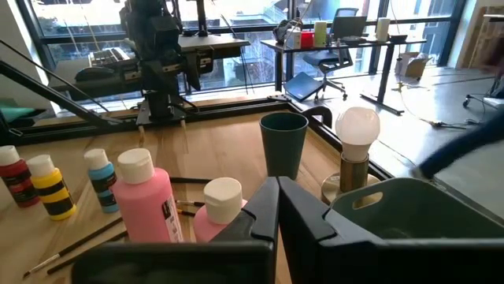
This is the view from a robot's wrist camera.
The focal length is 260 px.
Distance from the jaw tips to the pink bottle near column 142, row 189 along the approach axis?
9.7 cm.

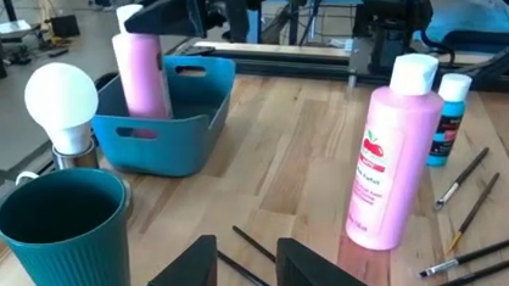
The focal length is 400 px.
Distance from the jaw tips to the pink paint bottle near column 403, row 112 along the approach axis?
17.8 cm.

